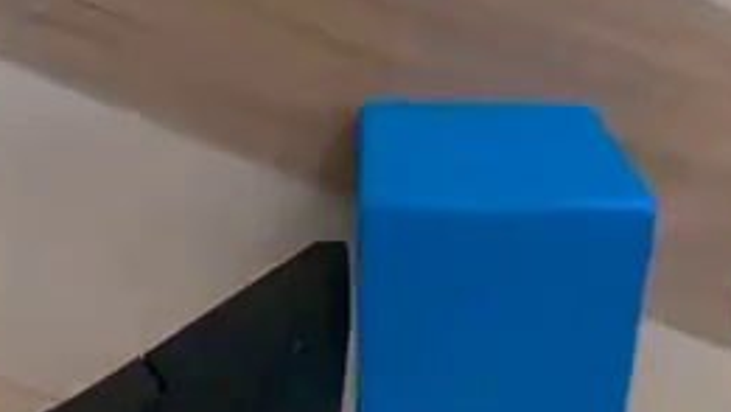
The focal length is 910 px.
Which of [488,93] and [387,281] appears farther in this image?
[488,93]

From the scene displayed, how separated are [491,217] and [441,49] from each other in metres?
0.033

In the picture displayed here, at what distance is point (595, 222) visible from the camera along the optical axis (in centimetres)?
9.0

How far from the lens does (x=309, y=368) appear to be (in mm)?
91

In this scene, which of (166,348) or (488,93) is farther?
(488,93)

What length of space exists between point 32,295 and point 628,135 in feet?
0.274

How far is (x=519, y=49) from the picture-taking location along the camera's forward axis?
11.4 centimetres

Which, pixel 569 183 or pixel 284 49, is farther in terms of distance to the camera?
pixel 284 49

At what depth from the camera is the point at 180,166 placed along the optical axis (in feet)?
0.398

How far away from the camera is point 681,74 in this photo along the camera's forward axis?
116 mm

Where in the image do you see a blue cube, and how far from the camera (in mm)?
(499, 267), 91 mm

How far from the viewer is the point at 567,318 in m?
0.094

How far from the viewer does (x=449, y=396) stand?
9.7 cm

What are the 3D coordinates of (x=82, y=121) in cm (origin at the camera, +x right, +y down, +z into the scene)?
(-3.5, -1.1, 11.9)

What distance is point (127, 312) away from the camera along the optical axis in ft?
0.429

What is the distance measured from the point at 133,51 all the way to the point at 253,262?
0.106ft

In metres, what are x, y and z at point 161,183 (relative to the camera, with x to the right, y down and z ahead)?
(-0.026, -0.003, 0.123)

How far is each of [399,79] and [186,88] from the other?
2.7 cm
